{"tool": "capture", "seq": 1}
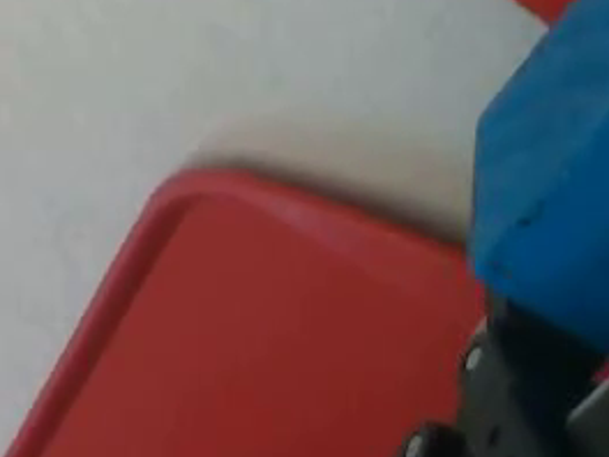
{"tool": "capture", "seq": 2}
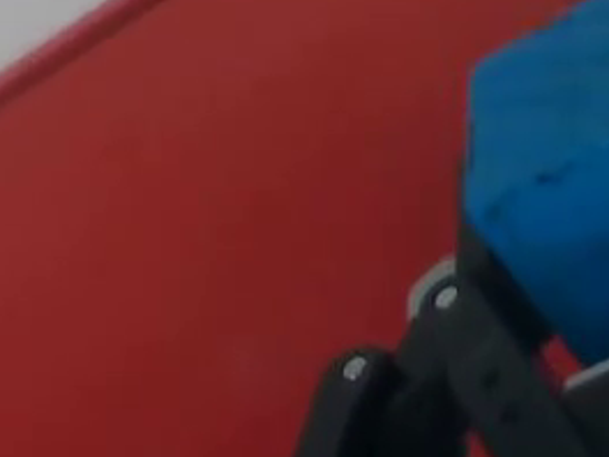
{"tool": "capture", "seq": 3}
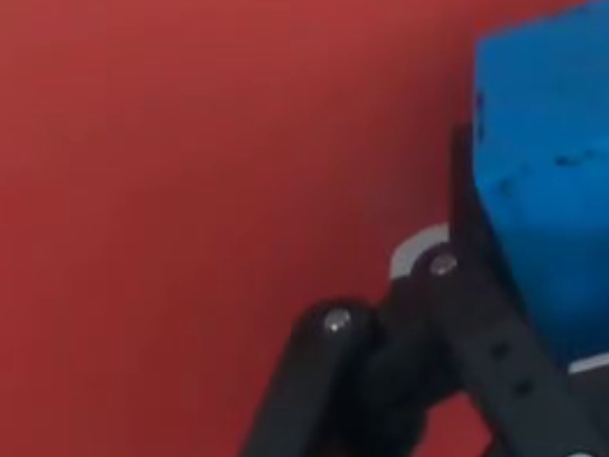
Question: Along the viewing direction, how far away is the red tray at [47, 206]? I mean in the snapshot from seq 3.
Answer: 33.3 centimeters.

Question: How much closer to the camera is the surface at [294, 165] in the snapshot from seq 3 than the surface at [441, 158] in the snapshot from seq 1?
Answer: 5.7 centimeters.

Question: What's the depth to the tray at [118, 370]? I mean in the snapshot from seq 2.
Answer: 49.1 centimeters.

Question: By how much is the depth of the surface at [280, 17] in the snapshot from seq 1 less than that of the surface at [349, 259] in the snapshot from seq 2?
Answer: 8.8 centimeters.

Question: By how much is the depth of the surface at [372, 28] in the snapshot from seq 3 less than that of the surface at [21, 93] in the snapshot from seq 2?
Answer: 14.2 centimeters.

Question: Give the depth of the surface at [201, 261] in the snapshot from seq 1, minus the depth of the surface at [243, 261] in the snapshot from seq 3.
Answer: 8.0 centimeters.

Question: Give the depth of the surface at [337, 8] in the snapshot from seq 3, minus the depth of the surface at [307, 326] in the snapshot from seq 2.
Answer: -16.9 centimeters.

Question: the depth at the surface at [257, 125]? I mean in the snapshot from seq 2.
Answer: 43.4 centimeters.

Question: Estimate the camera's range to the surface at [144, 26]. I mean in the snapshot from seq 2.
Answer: 42.5 centimeters.

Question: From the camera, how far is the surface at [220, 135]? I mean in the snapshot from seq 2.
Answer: 43.8 centimeters.

